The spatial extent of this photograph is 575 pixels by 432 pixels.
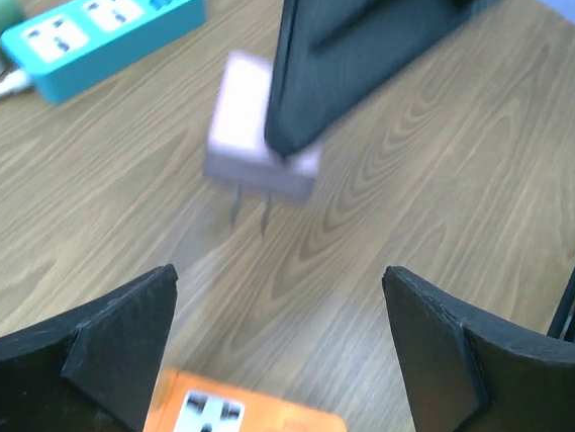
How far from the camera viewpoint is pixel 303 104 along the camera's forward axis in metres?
0.13

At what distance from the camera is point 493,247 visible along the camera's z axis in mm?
323

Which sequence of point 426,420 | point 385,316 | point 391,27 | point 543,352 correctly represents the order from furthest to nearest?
point 385,316 > point 391,27 > point 426,420 > point 543,352

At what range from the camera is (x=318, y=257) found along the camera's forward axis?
0.967ft

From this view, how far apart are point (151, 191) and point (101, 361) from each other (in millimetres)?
214

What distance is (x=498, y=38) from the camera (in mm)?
435

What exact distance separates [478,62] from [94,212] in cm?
39.5

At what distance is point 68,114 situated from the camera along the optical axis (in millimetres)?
308

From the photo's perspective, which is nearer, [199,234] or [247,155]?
[247,155]

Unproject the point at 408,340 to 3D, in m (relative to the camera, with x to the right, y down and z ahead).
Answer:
(0.038, 0.039, 0.121)

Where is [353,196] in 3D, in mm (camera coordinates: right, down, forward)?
(53, -15, 321)

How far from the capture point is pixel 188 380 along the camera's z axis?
0.22 metres

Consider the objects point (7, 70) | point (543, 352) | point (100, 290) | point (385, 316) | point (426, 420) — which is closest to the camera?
point (543, 352)

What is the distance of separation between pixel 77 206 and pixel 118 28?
0.469 feet

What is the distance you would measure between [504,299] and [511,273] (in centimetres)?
2.5

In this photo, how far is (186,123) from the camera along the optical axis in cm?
32.2

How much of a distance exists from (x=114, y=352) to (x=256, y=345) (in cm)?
17.1

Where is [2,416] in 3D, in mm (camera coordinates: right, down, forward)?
(-46, 32, 63)

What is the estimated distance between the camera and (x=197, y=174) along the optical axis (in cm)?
30.6

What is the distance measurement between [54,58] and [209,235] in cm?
17.0

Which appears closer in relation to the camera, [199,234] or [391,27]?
[391,27]

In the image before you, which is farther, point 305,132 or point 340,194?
point 340,194

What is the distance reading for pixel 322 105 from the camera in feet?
0.44
